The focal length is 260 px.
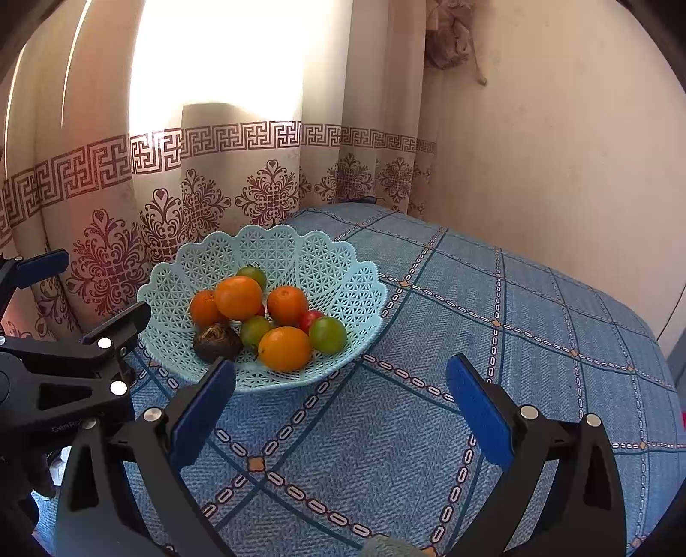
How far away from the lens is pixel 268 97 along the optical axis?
35.5 cm

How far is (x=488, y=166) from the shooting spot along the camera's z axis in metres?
0.90

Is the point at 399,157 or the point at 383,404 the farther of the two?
the point at 399,157

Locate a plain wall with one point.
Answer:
[557, 171]

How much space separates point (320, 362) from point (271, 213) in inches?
13.33

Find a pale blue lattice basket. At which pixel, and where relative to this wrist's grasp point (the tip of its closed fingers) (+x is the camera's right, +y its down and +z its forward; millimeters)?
[275,240], offset (-78, -87, 172)

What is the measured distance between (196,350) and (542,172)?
1.21m

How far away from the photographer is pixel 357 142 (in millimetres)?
597

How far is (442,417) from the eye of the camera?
0.18m

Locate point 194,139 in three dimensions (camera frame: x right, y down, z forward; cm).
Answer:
(-23.3, -23.0, 33.0)

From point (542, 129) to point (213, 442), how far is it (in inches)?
50.26

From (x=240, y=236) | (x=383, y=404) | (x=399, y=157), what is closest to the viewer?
(x=383, y=404)

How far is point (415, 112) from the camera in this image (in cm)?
65.6

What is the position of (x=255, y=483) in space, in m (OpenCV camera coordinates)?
(-0.054, 0.126, 0.124)

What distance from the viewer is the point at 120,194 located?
0.18 meters

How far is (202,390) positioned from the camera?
0.253ft

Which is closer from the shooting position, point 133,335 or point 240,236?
point 133,335

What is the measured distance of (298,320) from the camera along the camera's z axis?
232mm

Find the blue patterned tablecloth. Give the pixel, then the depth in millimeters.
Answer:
(471, 342), 252 millimeters

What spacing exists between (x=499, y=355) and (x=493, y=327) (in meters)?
0.04
